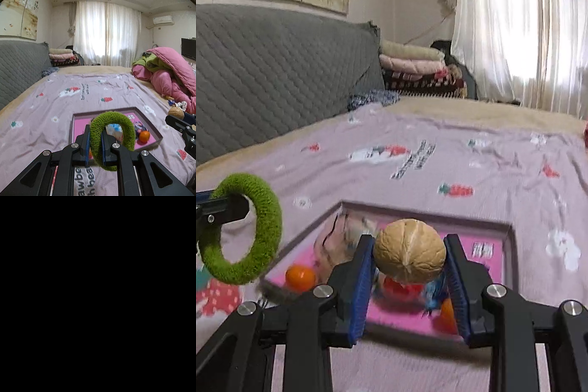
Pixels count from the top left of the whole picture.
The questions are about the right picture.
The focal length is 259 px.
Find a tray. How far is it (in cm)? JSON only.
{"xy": [510, 239], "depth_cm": 36.5}
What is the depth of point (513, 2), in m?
2.132
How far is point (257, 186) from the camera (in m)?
0.148
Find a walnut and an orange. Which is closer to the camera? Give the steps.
Walnut: at (410, 251), depth ~ 9.8 cm
Orange: at (301, 277), depth ~ 27.4 cm
Comparison: 9.8 < 27.4
Answer: walnut
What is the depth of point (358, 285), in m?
0.080
